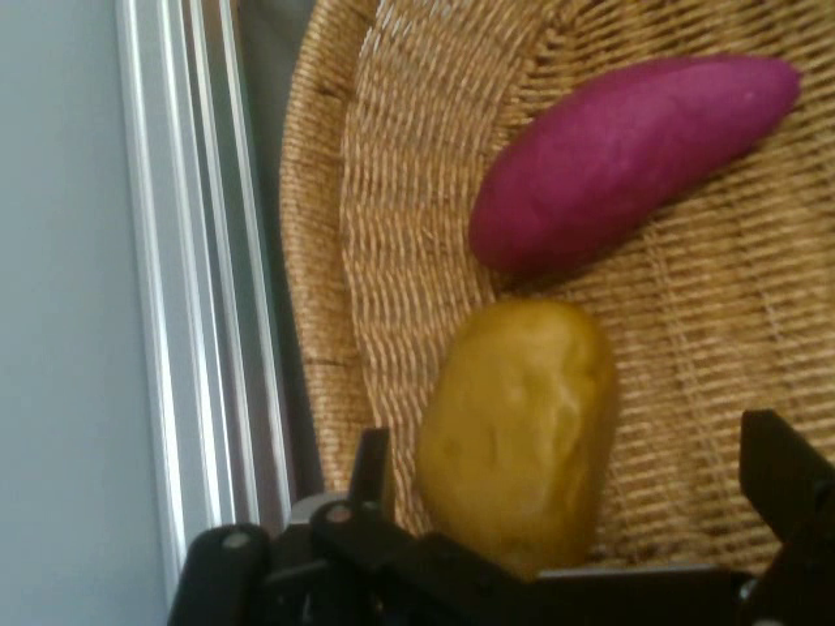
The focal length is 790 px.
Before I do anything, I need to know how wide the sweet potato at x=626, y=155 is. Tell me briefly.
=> To grasp the sweet potato at x=626, y=155, the gripper must open about 46 millimetres.
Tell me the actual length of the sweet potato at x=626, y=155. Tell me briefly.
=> Measured along its longest side, the sweet potato at x=626, y=155 is about 105 millimetres.
